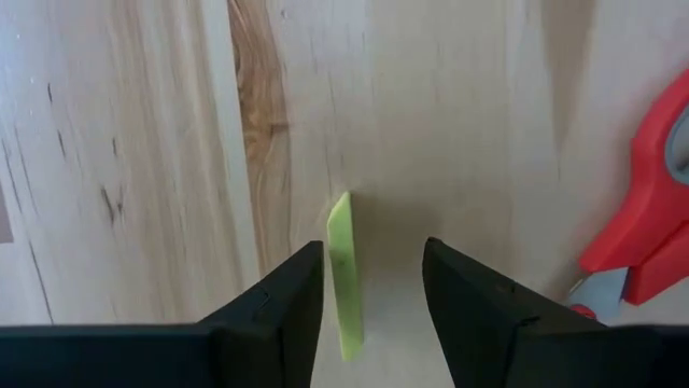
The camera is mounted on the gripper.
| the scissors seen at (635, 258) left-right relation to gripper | Right. |
